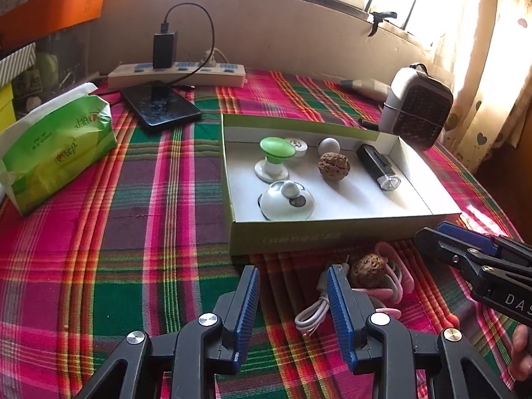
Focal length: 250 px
If the photo is rotated 180 degrees, on which side of the green knob does the phone appear, right or left?
(A) right
(B) left
=> (A) right
Say someone nudges the phone straight toward the middle of the picture. Would it slide left or right?
(A) left
(B) right
=> (B) right
If pixels are streamed from the bottom row upward, does the phone arrive before the walnut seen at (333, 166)?
(A) no
(B) yes
=> (A) no
